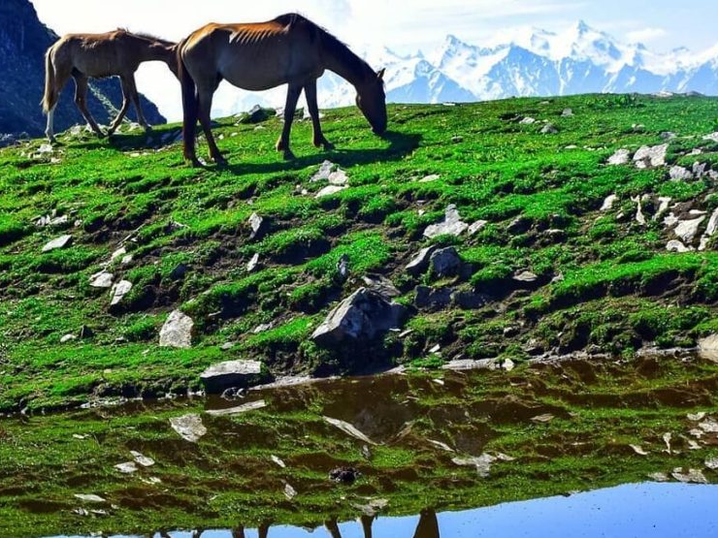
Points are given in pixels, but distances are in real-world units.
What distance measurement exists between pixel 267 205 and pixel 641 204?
9658mm

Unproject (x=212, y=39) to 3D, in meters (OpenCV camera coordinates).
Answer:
(-4.44, -6.99, 29.10)

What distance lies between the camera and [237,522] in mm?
12161

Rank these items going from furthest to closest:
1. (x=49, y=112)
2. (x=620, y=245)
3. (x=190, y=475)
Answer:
(x=49, y=112) > (x=620, y=245) > (x=190, y=475)

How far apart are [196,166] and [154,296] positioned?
816 cm

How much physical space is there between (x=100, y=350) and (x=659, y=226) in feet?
41.5

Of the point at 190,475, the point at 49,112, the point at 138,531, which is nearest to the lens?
the point at 138,531

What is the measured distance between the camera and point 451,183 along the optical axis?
24800mm

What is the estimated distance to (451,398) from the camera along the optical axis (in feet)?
55.0

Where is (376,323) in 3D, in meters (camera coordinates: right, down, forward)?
(0.37, 1.12, 19.76)

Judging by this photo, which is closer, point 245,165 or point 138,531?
point 138,531

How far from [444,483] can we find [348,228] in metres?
11.9

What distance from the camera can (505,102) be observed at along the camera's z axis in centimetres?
3536

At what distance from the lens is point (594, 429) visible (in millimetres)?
14213

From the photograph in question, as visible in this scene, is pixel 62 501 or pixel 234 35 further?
pixel 234 35

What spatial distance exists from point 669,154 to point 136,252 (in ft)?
44.7

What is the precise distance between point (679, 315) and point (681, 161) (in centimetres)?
583

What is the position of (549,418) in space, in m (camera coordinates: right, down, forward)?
(2.97, 2.33, 15.07)

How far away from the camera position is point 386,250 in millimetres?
22210

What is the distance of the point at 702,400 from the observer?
49.2ft

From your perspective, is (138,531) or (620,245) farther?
(620,245)

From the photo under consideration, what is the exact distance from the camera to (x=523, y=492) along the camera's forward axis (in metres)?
12.2

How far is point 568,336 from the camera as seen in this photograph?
1876 centimetres
